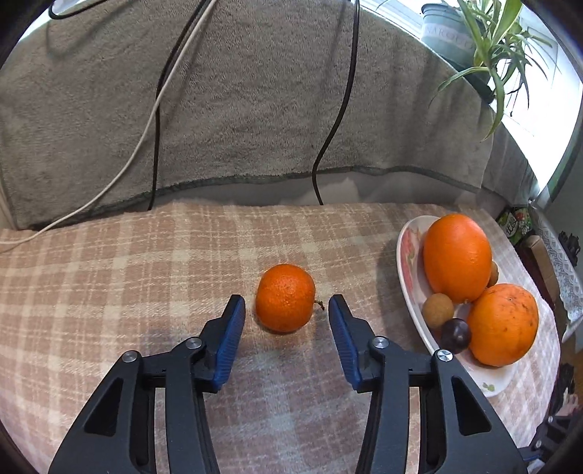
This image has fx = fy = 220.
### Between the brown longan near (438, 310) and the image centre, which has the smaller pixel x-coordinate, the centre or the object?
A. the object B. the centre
B.

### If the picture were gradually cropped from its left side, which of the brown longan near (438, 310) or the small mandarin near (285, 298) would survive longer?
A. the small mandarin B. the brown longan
B.

